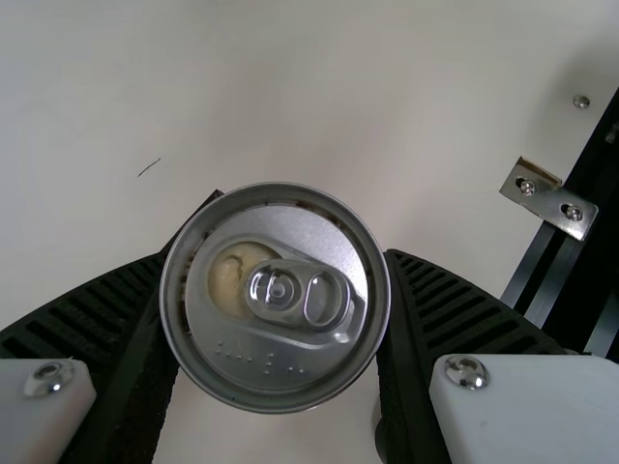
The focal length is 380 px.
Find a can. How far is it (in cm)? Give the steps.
Location: (276, 294)
Edge pixels: (175, 354), (375, 240)
Apparent size = sqrt((375 - 175)^2 + (354 - 240)^2) = 230 px
Real size: about 5.9 cm
Depth = focal length * real size / apparent size = 380 * 5.9 / 230 = 9.7 cm
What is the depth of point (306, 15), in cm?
34.6
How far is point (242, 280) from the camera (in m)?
0.099
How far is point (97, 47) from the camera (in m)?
0.337
